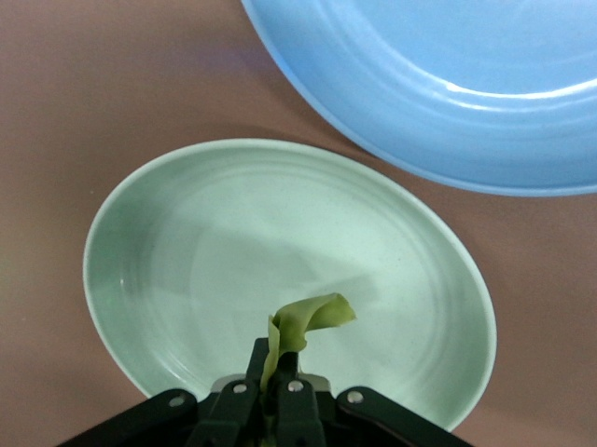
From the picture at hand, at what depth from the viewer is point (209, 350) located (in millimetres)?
208

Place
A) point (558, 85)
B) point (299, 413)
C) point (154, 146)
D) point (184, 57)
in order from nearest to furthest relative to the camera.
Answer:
point (299, 413) < point (558, 85) < point (184, 57) < point (154, 146)

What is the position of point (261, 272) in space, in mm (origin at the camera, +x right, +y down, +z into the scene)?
(-20, 24, 182)

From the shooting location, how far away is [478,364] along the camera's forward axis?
0.513 feet

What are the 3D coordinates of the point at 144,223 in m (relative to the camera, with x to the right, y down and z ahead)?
(-0.076, -0.001, 0.174)

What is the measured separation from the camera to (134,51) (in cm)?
15.2

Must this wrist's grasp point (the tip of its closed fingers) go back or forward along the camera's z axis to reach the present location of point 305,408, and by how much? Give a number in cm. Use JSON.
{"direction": "back", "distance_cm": 6.2}

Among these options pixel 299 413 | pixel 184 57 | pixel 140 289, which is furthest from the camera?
pixel 140 289

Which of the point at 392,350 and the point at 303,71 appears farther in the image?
the point at 392,350

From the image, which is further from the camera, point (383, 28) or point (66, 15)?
point (66, 15)

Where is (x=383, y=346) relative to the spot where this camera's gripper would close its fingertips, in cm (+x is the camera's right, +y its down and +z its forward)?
(5.3, 0.2, 2.0)

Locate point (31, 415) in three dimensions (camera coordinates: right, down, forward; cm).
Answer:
(-23.7, 16.8, 31.6)

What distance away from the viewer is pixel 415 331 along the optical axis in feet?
0.568

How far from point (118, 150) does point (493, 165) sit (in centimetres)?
16.4

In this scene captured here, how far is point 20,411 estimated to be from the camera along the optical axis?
1.037 ft

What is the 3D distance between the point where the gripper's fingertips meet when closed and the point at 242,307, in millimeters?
40

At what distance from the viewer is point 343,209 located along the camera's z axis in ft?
0.510

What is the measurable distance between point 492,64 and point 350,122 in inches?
2.09

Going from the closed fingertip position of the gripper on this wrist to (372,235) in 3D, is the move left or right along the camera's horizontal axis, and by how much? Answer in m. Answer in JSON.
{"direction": "right", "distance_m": 0.042}

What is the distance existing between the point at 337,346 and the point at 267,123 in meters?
0.120

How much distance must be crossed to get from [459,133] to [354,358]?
126 mm

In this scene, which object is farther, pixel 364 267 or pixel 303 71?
pixel 364 267

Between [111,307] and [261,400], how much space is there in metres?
0.109

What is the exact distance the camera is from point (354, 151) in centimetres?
14.9

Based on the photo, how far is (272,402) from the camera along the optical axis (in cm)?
11.9

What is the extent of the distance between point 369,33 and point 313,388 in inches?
4.81

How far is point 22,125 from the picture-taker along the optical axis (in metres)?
0.181
